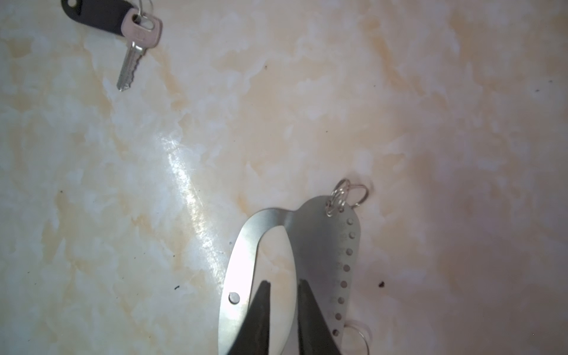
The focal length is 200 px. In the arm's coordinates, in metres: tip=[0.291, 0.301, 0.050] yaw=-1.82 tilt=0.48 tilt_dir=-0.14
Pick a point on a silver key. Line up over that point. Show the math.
Silver key: at (143, 38)
Spot straight below the gripper: (283, 258)
Gap right in the picture ≈ -0.098 m
Gap up in the picture ≈ 0.143 m
Picture right, in the arm's axes = (cos(yaw), sin(yaw)) = (cos(-1.82), sin(-1.82)) = (-0.247, -0.969)
Picture up, in the arm's axes = (-sin(yaw), cos(yaw)) = (0.969, -0.247)
Move = gap right · picture right + gap up · picture up = -0.098 · (-0.247, -0.969) + 0.143 · (0.969, -0.247) = (0.163, 0.060) m
Goal = tip + move = (0.291, 0.301) + (0.163, 0.060) = (0.454, 0.361) m
Distance to move = √(0.163² + 0.060²) = 0.174 m
Lined up to begin with (within 0.02 m)? 0.174 ≥ 0.02, so no
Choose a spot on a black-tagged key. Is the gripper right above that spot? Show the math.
Black-tagged key: at (99, 14)
Spot straight below the gripper: (283, 258)
Gap right in the picture ≈ -0.125 m
Gap up in the picture ≈ 0.157 m
Picture right, in the arm's axes = (cos(yaw), sin(yaw)) = (cos(-1.82), sin(-1.82)) = (-0.247, -0.969)
Picture up, in the arm's axes = (-sin(yaw), cos(yaw)) = (0.969, -0.247)
Move = gap right · picture right + gap up · picture up = -0.125 · (-0.247, -0.969) + 0.157 · (0.969, -0.247) = (0.183, 0.082) m
Goal = tip + move = (0.291, 0.301) + (0.183, 0.082) = (0.474, 0.383) m
Distance to move = √(0.183² + 0.082²) = 0.201 m
Lined up (within 0.02 m)? 0.201 ≥ 0.02, so no
